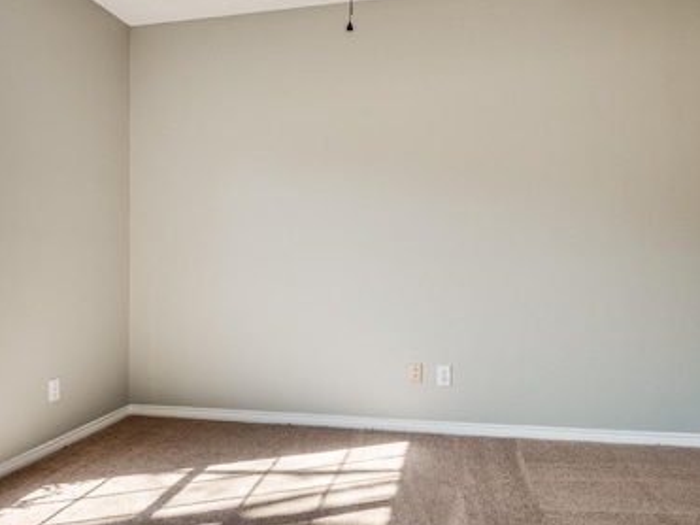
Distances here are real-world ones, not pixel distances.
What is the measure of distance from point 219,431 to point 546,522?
1948 mm

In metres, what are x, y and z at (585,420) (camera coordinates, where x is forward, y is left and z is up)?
(3.19, -1.38, -0.92)

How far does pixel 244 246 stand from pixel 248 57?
1253 mm

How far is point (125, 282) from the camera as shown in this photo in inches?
141

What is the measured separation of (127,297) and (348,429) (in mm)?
1751

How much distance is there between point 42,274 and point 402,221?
2098mm

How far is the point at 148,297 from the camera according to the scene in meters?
3.62

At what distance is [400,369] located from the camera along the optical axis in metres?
3.34

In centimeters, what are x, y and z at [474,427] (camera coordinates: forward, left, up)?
(328, -75, -100)

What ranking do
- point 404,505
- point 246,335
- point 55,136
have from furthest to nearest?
point 246,335 → point 55,136 → point 404,505

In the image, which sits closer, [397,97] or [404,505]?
[404,505]

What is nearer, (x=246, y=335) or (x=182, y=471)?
(x=182, y=471)

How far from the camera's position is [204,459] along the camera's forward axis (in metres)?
2.87

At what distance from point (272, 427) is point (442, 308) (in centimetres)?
132

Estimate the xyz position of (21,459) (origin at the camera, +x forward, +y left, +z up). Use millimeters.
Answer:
(2717, 1726, -1031)

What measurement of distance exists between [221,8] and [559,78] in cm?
215

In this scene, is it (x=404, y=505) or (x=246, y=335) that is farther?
(x=246, y=335)

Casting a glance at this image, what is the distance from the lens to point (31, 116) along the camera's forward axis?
2728 millimetres

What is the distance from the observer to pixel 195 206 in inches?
140

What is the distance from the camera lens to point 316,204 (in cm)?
339

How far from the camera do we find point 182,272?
3577 mm

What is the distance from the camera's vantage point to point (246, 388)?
351 centimetres

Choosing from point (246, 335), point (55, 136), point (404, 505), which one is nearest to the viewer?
point (404, 505)
